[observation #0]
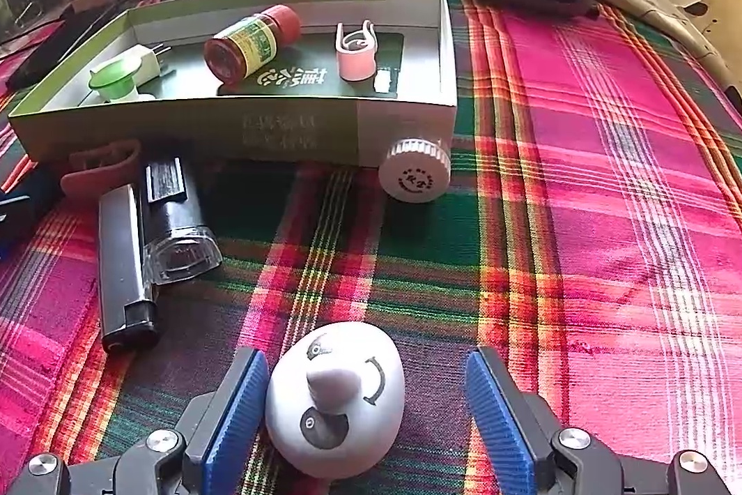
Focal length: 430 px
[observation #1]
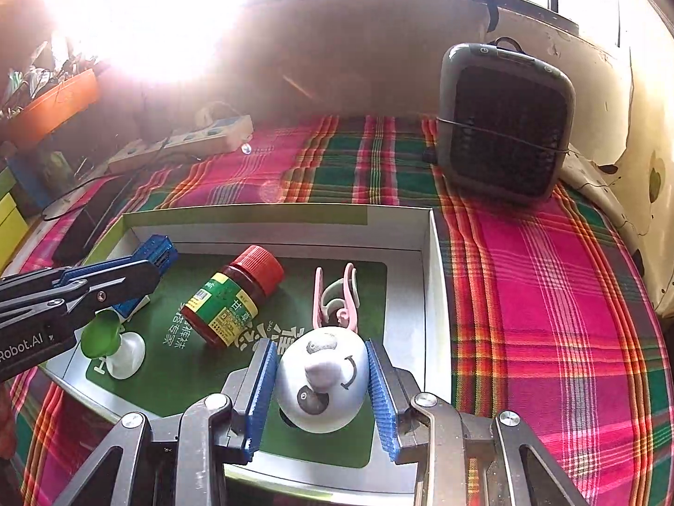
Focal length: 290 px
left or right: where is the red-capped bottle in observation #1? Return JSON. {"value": "left"}
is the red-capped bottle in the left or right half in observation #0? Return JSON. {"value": "left"}
